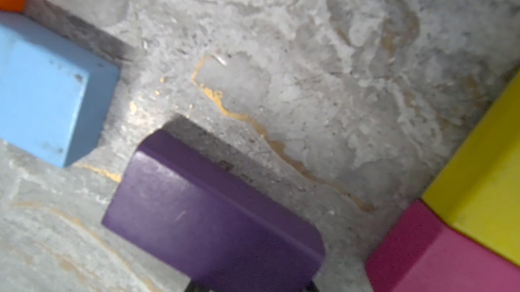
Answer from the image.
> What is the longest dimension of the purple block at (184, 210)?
About 0.060 metres
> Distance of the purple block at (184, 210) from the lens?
About 0.075 metres
